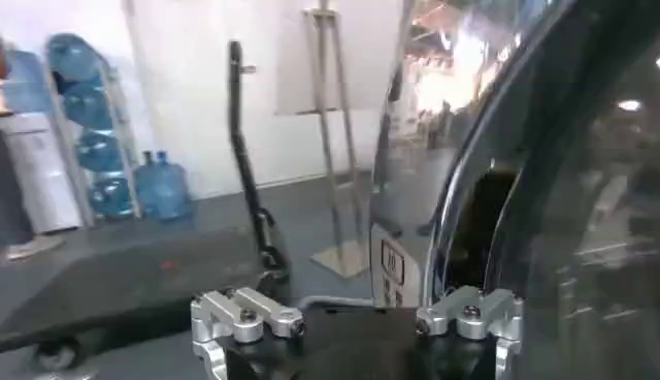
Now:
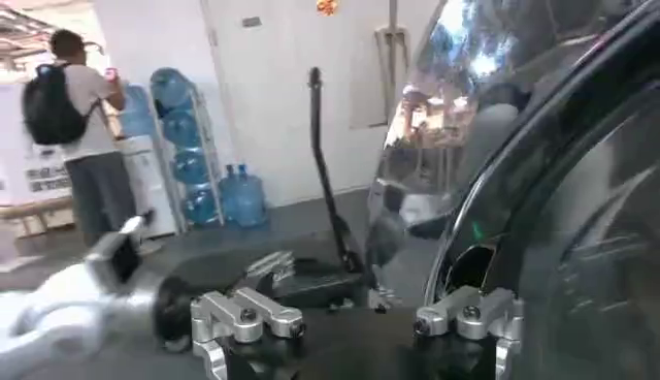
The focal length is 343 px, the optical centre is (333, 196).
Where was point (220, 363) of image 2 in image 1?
on the gripper
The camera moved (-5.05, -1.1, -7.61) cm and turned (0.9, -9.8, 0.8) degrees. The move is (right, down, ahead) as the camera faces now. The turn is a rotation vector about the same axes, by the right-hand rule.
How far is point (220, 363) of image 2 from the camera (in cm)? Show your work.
Same point in image 1: it moves with the camera, so can't triangulate
Depth by eye ≈ 13.3 cm
